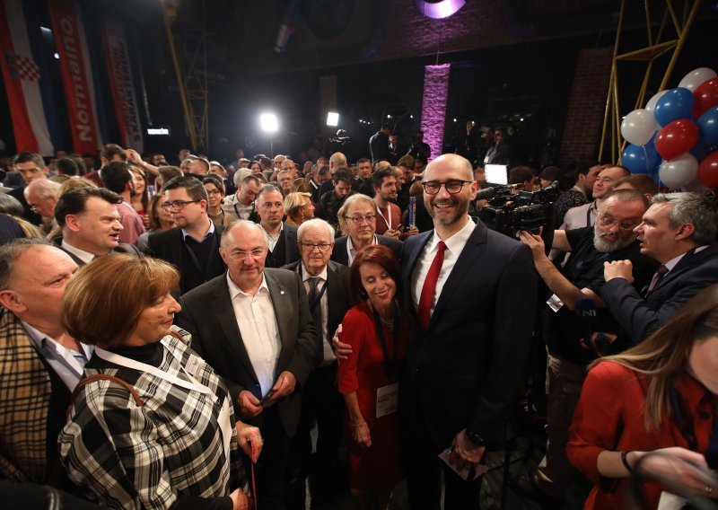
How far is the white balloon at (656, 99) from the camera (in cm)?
364.5
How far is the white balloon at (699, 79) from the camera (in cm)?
327.7
